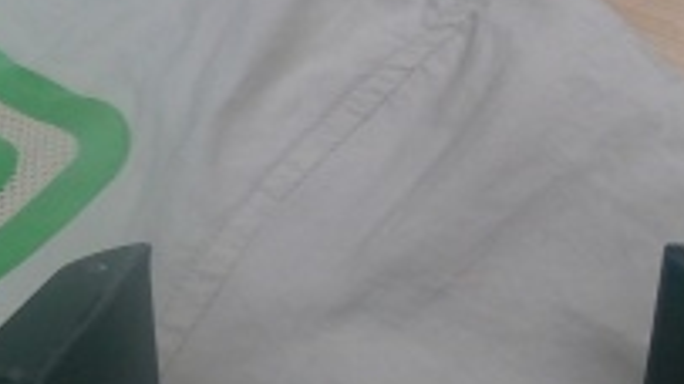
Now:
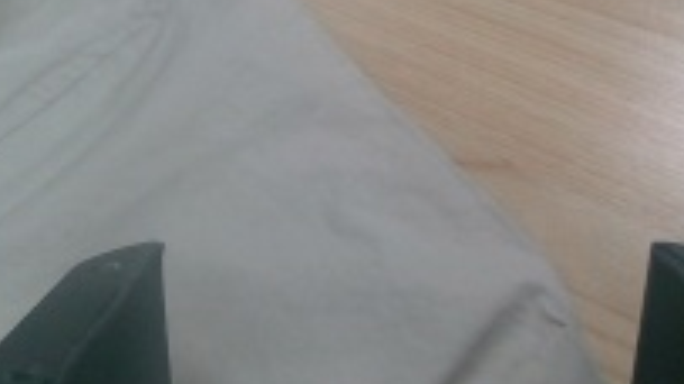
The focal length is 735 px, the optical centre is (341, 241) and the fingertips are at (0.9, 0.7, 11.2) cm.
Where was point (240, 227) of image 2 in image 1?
[607, 251]
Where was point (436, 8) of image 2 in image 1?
out of view
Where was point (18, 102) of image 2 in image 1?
[336, 117]
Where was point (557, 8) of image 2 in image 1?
out of view
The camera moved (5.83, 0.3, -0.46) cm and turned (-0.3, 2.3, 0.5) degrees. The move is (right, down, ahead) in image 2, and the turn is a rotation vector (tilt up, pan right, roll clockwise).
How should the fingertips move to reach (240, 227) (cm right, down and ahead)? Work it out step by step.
Same point in image 1: (607, 251)
Lens distortion: small
Corrected for the turn = (607, 251) rotated by (0.3, -2.3, -0.5) degrees = (574, 245)
Shift in x = 574 - 240 = 334 px
Pixels from centre = 574 - 341 = 233 px
Depth = (focal length · move right - pixels from centre · move ahead) / shift = (735 · 5.83 - 233 · (-0.46)) / 334 = (4285.05 - (-107.18)) / 334 = 4392.23 / 334 = 13.2 cm
Right of the camera = (x - centre x) · depth / focal length = (240 - 341) · 13.2 / 735 = -1.8 cm
Down from the camera = (y - centre y) · depth / focal length = (227 - 241) · 13.2 / 735 = -0.3 cm
From the fingertips = (right, down, depth) - fingertips = (-1.8, -0.3, 13.2) - (0.9, 0.7, 11.2) = (-2.7, -1.0, 2.0) cm
Would the fingertips close on that exact spot? no
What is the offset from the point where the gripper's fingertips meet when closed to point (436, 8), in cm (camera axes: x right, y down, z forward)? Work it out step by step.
Same point in image 1: out of view, so can't triangulate
Depth ≈ 16.8 cm
Right of the camera = (x - centre x) · depth / focal length = (436 - 341) · 16.8 / 735 = 2.2 cm
Down from the camera = (y - centre y) · depth / focal length = (8 - 241) · 16.8 / 735 = -5.3 cm
From the fingertips = (right, down, depth) - fingertips = (2.2, -5.3, 16.8) - (0.9, 0.7, 11.2) = (1.3, -6.0, 5.6) cm
Would the fingertips close on that exact spot? no
